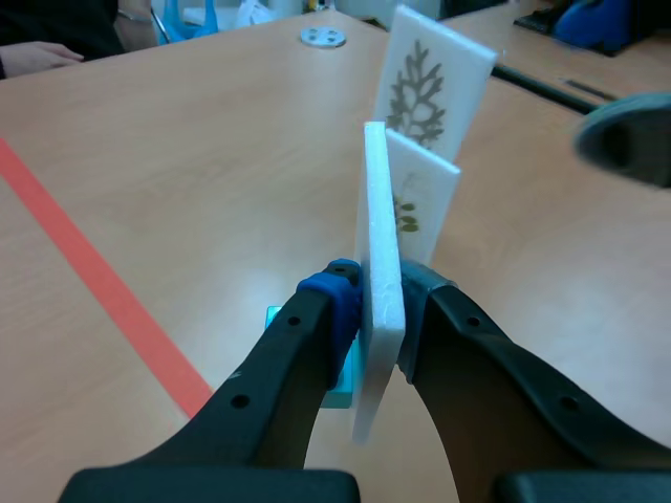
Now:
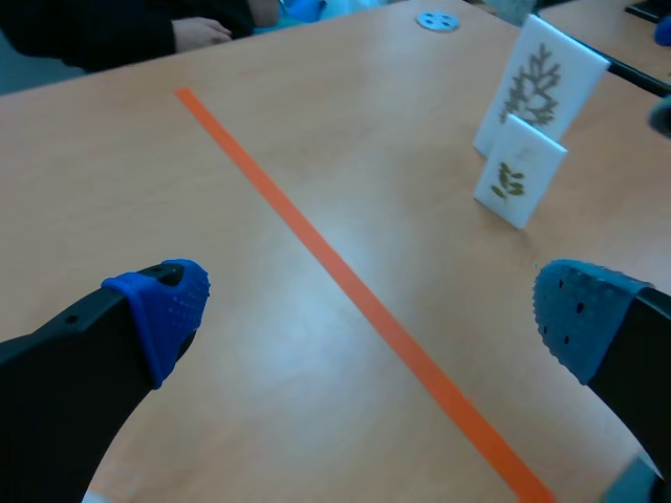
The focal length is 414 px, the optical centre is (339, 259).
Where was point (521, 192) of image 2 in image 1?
[415, 227]
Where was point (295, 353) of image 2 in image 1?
out of view
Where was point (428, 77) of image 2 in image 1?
[309, 95]
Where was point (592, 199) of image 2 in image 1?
[504, 224]
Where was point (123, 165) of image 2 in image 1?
out of view
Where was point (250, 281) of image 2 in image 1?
[22, 402]
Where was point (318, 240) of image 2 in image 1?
[143, 320]
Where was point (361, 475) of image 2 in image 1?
out of view
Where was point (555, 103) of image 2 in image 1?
[441, 112]
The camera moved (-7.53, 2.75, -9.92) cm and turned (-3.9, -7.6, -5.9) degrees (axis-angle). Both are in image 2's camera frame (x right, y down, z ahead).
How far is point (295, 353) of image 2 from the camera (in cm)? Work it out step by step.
In image 1: out of view, so can't triangulate
Depth by eye ≈ 31.7 cm
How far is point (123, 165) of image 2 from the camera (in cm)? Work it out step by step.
In image 1: out of view, so can't triangulate
Depth by eye ≈ 42.9 cm
